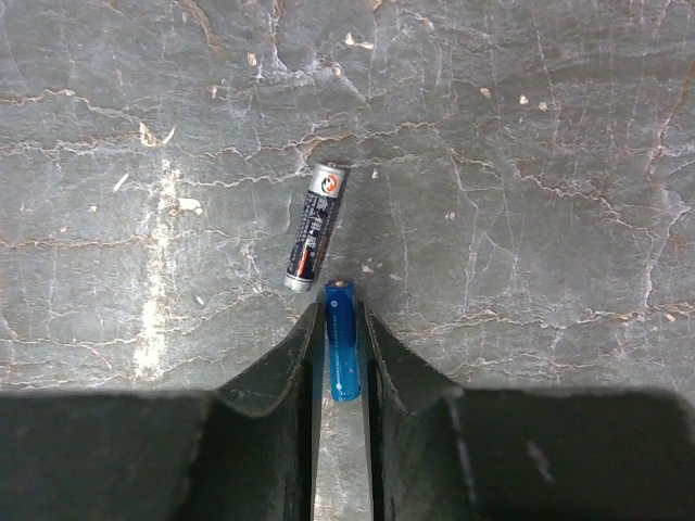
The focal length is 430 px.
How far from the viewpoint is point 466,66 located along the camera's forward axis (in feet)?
0.453

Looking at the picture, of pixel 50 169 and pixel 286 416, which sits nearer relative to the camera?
pixel 286 416

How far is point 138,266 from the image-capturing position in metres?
0.146

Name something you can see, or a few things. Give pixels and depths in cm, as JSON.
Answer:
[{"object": "dark grey battery", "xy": [315, 225], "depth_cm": 13.7}, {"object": "blue battery", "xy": [343, 344], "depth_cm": 14.7}]

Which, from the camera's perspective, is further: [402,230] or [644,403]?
[402,230]

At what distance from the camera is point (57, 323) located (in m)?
0.149

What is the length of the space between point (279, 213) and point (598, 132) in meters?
0.113

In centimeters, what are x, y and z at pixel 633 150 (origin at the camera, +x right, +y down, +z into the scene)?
(10.1, -3.9, 14.7)

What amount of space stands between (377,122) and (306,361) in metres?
0.085

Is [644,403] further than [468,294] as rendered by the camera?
No

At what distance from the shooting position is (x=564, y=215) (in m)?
0.151

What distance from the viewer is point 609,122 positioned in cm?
14.5

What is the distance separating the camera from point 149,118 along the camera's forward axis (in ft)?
0.446

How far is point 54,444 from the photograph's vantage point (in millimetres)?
32

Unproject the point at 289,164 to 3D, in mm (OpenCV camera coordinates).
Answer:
(-19, -32, 141)

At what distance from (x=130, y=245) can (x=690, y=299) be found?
0.679 feet

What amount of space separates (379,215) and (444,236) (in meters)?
0.024

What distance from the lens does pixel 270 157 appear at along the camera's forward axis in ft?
0.462
